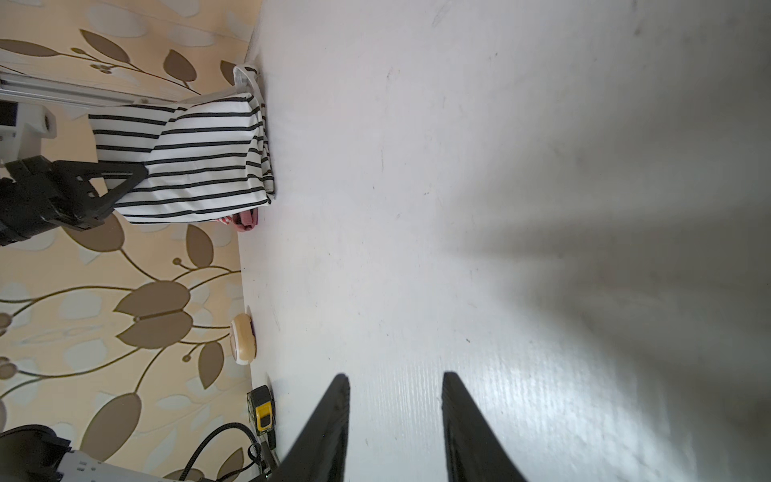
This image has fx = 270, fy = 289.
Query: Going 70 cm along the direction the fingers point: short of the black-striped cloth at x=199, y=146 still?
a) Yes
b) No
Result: b) No
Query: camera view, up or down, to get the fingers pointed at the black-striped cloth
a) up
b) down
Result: a) up
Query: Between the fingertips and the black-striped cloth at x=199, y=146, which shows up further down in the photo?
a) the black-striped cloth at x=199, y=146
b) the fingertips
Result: b) the fingertips
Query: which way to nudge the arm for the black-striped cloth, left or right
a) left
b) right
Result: a) left
